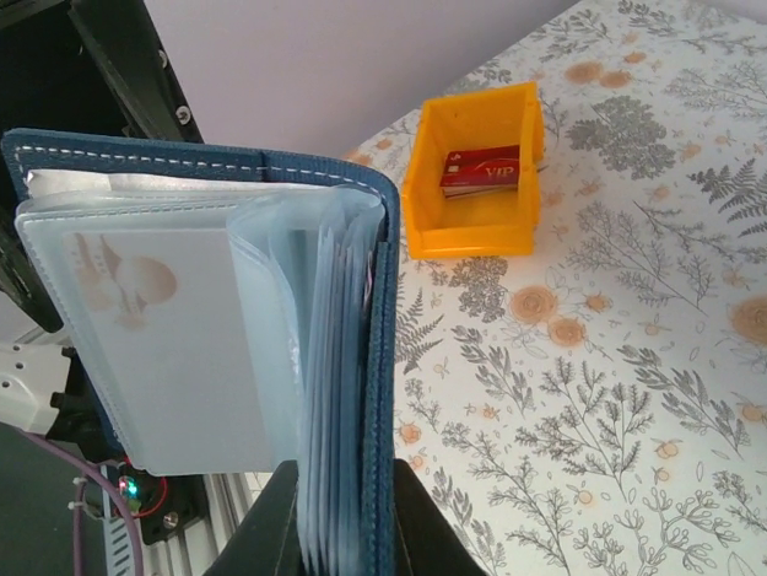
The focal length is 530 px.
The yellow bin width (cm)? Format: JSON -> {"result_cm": 12.2}
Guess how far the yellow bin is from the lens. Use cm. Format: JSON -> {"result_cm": 50.3}
